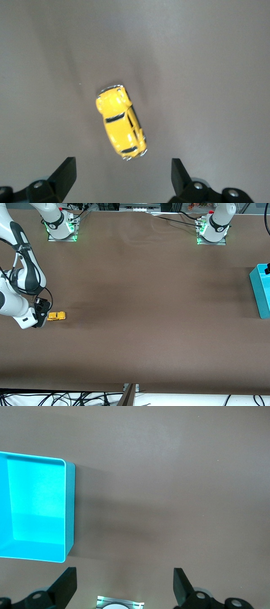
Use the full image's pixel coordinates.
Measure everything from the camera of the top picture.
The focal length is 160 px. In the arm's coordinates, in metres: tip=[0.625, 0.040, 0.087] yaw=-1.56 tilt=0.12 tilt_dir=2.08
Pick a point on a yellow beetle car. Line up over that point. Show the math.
Yellow beetle car: pixel (121, 126)
Where the gripper would land: (132, 138)
Error right in the picture ~ -0.015 m
Error up in the picture ~ 0.018 m
Picture right, in the arm's axes = (cos(yaw), sin(yaw)) = (cos(-1.56), sin(-1.56)) = (0.011, -1.000)
Picture up, in the arm's axes = (-sin(yaw), cos(yaw)) = (1.000, 0.011)
Move = error right * picture right + error up * picture up = -0.015 * (0.011, -1.000) + 0.018 * (1.000, 0.011) = (0.018, 0.015) m
New position = tip + move = (0.625, 0.040) + (0.018, 0.015) = (0.643, 0.055) m
Length of the move = sqrt(0.018**2 + 0.015**2) = 0.023 m
Lined up already (within 0.02 m)? 0.023 >= 0.02, so no
